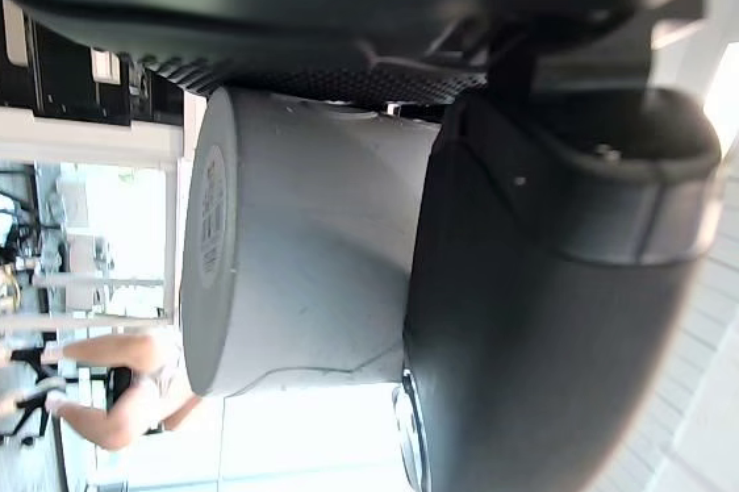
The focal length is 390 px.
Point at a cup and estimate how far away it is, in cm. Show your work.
Pixel: (307, 259)
Opposite edges: (276, 385), (322, 103)
Size in the image = √((322 - 276)² + (385 - 103)²) = 286 px
Actual size ≈ 5.3 cm
Depth = focal length · actual size / size in the image = 390 · 5.3 / 286 = 7.2 cm
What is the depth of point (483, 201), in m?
0.053
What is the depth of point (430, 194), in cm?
6.3
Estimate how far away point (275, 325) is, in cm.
6.6
